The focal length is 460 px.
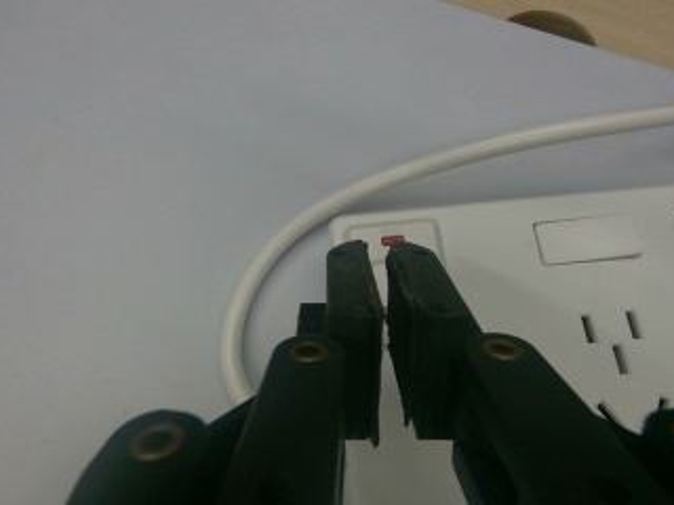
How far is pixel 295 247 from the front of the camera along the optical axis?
0.546ft

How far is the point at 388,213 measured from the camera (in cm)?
14.2

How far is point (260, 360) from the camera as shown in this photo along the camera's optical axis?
0.502ft

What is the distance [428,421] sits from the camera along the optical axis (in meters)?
0.077

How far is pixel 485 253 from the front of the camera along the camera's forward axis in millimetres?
136

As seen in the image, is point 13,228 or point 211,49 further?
point 211,49

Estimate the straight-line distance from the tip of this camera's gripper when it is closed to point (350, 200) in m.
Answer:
0.055

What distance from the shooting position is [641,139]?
175 millimetres

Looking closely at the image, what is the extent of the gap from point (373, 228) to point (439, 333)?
68 mm

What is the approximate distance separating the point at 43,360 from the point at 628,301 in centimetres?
18.8

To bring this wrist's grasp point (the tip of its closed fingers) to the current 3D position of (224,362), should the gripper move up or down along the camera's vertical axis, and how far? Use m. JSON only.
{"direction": "down", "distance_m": 0.029}

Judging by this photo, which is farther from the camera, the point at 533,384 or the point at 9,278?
the point at 9,278

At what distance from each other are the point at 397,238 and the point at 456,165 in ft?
0.121

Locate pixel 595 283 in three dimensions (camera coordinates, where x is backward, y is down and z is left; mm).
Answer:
(-132, 9, -75)

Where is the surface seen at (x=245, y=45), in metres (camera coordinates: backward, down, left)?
(-0.201, -0.091, 0.040)

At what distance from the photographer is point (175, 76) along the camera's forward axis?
19.7 cm

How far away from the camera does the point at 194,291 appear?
0.163 metres

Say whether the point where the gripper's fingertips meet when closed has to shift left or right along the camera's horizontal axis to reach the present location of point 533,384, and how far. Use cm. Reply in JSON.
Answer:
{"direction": "right", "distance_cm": 1.9}

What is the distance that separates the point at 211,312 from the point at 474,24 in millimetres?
164

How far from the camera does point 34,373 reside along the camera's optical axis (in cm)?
15.6

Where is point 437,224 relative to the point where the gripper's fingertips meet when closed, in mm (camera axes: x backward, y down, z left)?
(-28, -15, -22)

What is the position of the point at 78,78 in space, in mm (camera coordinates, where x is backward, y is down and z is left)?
(-199, -76, 113)

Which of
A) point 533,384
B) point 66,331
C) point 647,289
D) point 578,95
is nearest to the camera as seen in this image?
point 533,384

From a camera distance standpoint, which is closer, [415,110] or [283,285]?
[283,285]

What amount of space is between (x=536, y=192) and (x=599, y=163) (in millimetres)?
28

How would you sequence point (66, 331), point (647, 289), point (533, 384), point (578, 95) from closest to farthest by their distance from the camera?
point (533, 384)
point (647, 289)
point (66, 331)
point (578, 95)
